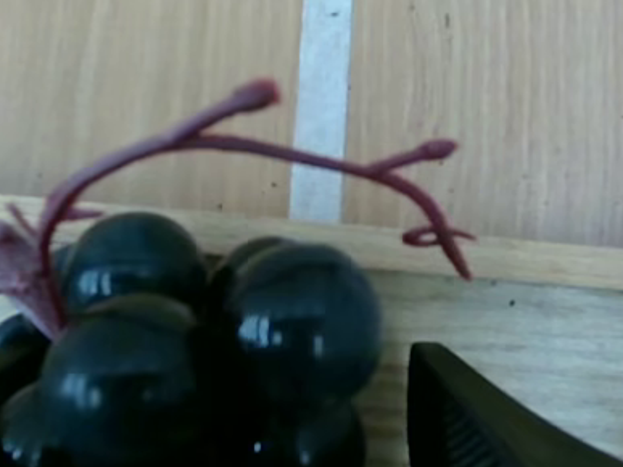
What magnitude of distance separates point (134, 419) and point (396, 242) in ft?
0.207

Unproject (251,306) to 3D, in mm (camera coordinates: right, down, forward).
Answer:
(-8, 10, 84)

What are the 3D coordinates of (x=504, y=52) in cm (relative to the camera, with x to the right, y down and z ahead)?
(4.7, -4.4, 14.9)

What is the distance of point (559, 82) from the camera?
0.486 ft

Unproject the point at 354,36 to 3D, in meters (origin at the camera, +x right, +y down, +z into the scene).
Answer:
(0.010, -0.048, 0.149)

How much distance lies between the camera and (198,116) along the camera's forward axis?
0.481 ft

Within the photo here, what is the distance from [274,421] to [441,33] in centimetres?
10.3

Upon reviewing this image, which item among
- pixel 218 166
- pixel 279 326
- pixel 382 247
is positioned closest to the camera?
pixel 279 326

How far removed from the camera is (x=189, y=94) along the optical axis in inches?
5.81

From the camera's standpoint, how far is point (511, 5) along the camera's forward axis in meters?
0.149

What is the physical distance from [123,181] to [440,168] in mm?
75

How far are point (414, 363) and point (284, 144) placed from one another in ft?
0.199

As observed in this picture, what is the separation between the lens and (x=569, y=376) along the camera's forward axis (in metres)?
0.135

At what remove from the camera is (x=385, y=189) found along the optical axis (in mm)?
146

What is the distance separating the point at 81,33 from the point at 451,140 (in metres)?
0.093

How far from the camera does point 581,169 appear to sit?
5.78 inches

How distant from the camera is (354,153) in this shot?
0.481 ft

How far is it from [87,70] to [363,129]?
6.8 cm

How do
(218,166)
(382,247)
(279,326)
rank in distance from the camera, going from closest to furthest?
(279,326) → (382,247) → (218,166)

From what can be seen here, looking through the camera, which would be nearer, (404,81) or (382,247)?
(382,247)

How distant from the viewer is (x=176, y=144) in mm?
146

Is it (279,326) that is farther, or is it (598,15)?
(598,15)
